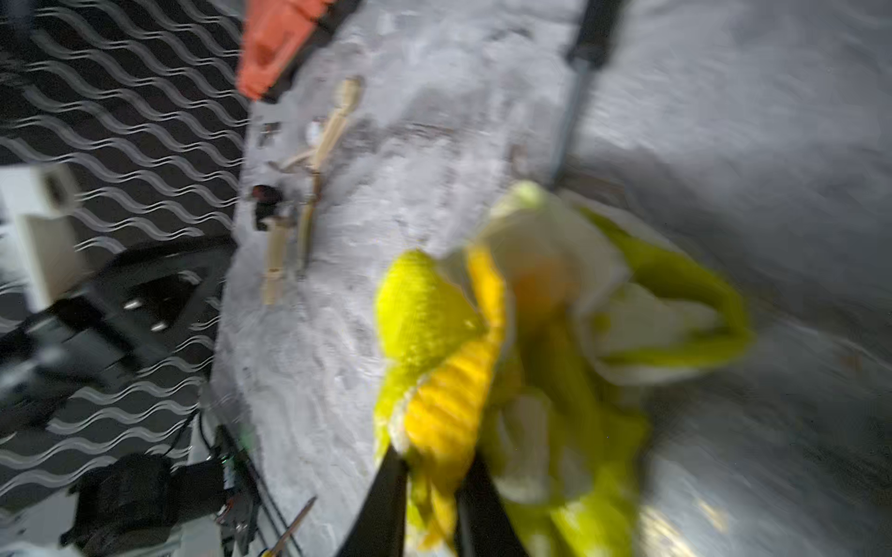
<question>Determine the left-right offset of the black-handled screwdriver at [587, 55] from the fingertips. Answer in centimetres. Use a full sentence.</question>
<answer>The TCP must translate sideways to align with the black-handled screwdriver at [587, 55], by 7.3 cm right.</answer>
<question>depth of the black-handled screwdriver at [587, 55]
Answer in centimetres. Use a full sentence.</question>
<answer>The picture puts the black-handled screwdriver at [587, 55] at a depth of 15.0 cm.</answer>
<question>in my own camera frame should I move up or down so I'm pointing straight at the black-handled screwdriver at [587, 55]
Use a full sentence.</question>
<answer>Aiming the end effector at the black-handled screwdriver at [587, 55] requires, in the camera image, a move up.</answer>
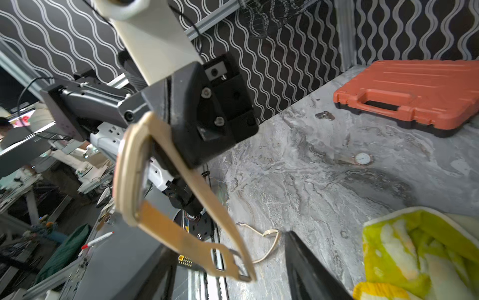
<question>Determine the left-right offset of the yellow-green cloth at [421, 252] from the fingertips. Answer in centimetres. Use a full sentence.</question>
<answer>The TCP must translate sideways to align with the yellow-green cloth at [421, 252], by 27.5 cm right.</answer>
<question>depth of the yellow-green cloth at [421, 252]
Answer in centimetres. Use a full sentence.</question>
<answer>The picture puts the yellow-green cloth at [421, 252] at a depth of 24.3 cm.</answer>
<question>in my own camera frame should I move up or down so I'm pointing straight at the yellow-green cloth at [421, 252]
Use a full sentence.</question>
<answer>Aiming the end effector at the yellow-green cloth at [421, 252] requires, in the camera image, a move down.</answer>
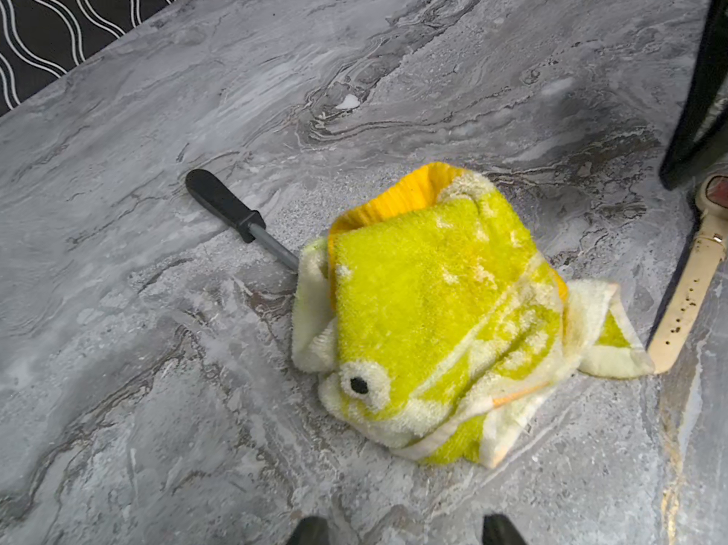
<question>Determine the left-right offset of the yellow-and-white terry cloth at [442, 328] from the fingertips. Answer in centimetres. Use a full sentence.</question>
<answer>The TCP must translate sideways to align with the yellow-and-white terry cloth at [442, 328], by 1.4 cm right.</answer>
<question>depth of the yellow-and-white terry cloth at [442, 328]
Answer in centimetres. Use a full sentence.</question>
<answer>The picture puts the yellow-and-white terry cloth at [442, 328] at a depth of 17.0 cm.</answer>
